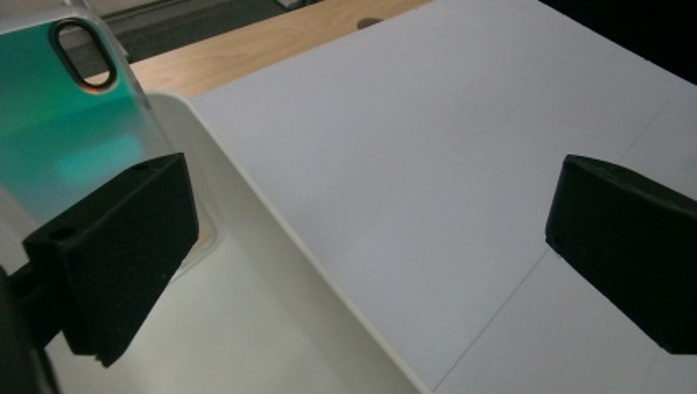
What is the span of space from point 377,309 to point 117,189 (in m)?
0.192

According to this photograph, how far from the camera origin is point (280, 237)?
0.526 feet

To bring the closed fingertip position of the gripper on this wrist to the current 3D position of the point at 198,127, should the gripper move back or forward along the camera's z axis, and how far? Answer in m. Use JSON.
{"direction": "forward", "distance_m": 0.077}

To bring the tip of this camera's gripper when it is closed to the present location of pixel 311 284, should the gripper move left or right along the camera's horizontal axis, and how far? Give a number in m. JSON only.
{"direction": "left", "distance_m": 0.021}

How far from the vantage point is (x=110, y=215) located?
61mm

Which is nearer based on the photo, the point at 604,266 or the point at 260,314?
the point at 604,266

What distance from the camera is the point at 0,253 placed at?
0.153m

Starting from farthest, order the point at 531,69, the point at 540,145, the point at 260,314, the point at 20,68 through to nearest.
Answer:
the point at 531,69, the point at 540,145, the point at 260,314, the point at 20,68

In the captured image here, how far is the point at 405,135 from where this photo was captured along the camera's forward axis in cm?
33.0

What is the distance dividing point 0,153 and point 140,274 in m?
0.145

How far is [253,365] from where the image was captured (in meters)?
0.202

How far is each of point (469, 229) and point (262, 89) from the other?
0.741ft

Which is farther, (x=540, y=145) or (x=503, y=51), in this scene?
(x=503, y=51)

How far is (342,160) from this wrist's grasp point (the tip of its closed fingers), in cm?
19.7

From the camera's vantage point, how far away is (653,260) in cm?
6.5

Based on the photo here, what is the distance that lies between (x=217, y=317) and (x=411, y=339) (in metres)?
0.121

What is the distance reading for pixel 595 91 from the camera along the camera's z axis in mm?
414

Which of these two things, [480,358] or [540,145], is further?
[540,145]

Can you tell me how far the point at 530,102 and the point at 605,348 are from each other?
0.827ft

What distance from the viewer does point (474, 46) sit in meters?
0.433

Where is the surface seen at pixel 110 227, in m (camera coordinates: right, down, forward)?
(-0.041, 0.005, 0.061)

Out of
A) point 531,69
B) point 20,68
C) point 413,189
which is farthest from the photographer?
point 531,69

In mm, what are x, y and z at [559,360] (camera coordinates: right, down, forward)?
(138, 107, 231)

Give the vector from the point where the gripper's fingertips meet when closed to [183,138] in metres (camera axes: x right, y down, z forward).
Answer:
(-0.098, -0.028, 0.093)

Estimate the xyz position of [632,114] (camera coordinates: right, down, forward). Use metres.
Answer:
(0.320, -0.094, 0.399)

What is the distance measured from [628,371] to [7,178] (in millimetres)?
368

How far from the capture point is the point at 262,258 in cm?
20.9
